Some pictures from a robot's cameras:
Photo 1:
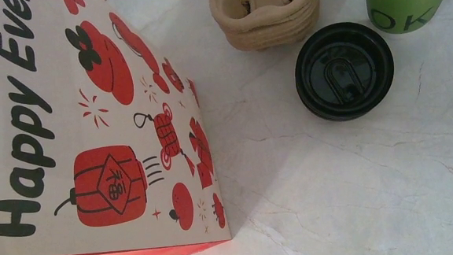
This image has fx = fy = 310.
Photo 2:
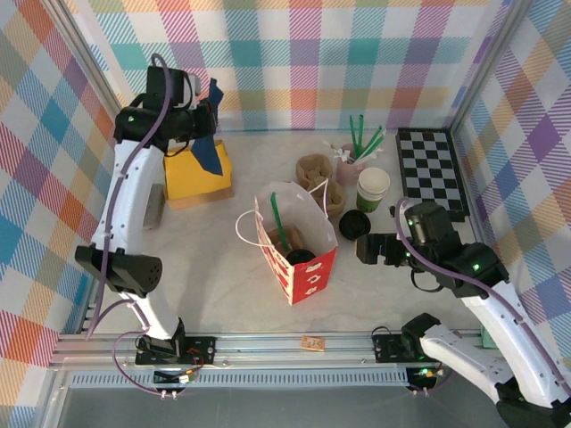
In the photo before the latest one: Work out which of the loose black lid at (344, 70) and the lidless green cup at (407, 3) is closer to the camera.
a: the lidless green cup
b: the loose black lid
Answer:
a
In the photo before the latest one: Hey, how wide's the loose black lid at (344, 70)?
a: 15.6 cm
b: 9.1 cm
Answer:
b
